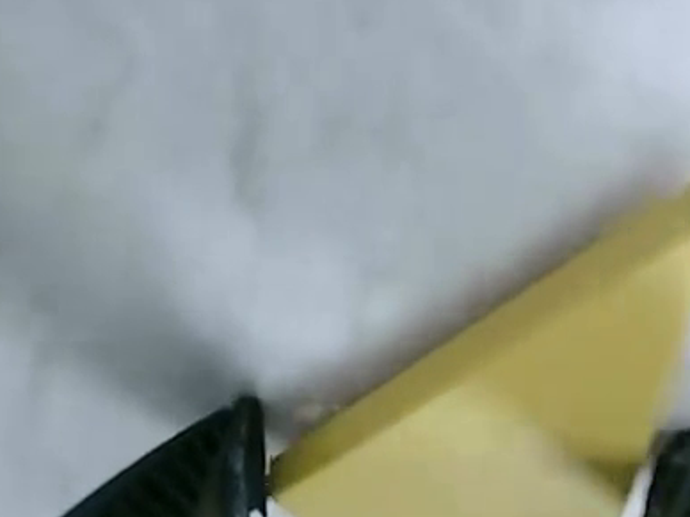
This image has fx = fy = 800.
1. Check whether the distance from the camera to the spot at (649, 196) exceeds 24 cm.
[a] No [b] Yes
a
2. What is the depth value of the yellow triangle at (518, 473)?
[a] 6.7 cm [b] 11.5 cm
b
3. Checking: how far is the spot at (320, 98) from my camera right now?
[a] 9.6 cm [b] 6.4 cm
a
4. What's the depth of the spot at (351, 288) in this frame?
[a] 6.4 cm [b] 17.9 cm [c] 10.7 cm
c
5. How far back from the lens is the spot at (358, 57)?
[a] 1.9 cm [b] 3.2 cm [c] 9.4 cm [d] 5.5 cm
c
